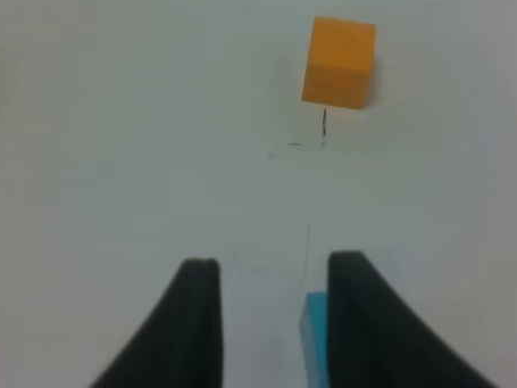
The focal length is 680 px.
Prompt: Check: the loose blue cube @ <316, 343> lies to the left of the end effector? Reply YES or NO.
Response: NO

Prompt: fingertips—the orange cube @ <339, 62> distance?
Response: 31.4 centimeters

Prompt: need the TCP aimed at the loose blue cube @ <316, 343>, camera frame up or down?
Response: Down

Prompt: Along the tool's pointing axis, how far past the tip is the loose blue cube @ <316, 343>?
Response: 16.1 centimeters

